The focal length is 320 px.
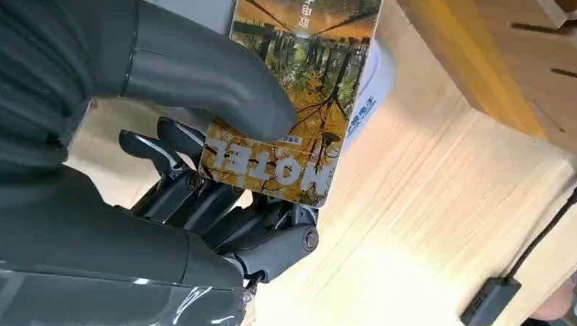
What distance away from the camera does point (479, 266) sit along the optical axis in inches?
13.99

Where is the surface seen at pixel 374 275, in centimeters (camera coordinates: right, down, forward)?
(7.7, 10.1, 28.5)

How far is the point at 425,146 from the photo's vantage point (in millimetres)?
235

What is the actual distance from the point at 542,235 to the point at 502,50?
0.308 metres

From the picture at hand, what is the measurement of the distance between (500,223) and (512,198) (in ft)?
0.099

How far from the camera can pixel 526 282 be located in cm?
41.6

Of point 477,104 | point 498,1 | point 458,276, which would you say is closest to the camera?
point 498,1

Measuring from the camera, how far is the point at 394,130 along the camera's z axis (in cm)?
21.8

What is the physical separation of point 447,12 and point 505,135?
0.161m

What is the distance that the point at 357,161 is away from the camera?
0.709ft

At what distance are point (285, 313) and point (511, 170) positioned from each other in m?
0.240

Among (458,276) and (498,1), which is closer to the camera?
(498,1)

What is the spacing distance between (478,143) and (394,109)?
3.80 inches

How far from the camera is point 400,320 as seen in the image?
0.347 metres

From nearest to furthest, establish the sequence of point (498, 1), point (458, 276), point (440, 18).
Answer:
point (498, 1), point (440, 18), point (458, 276)

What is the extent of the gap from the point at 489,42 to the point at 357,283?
0.696 ft

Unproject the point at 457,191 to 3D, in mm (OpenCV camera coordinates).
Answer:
(146, 25, 275)

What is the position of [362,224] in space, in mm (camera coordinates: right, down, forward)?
(57, 48, 246)

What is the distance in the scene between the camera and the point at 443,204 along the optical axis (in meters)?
0.275

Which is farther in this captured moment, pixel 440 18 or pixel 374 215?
pixel 374 215

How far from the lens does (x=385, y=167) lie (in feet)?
0.751

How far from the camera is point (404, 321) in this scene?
35.0 centimetres
